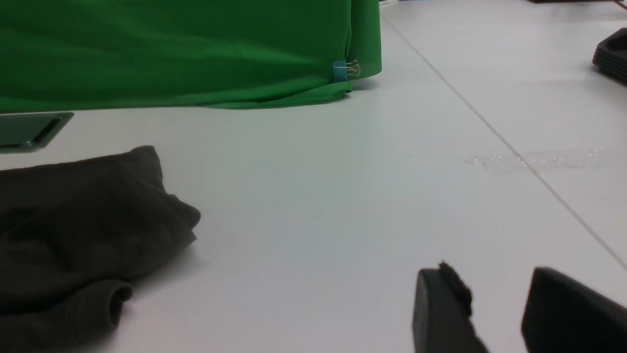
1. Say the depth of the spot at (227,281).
Close to 33.2 cm.
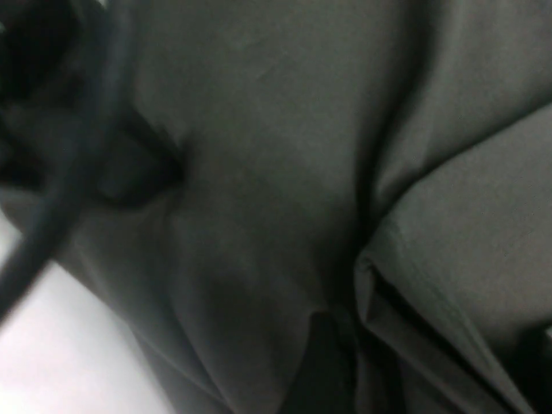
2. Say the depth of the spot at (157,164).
Close to 20.8 cm.
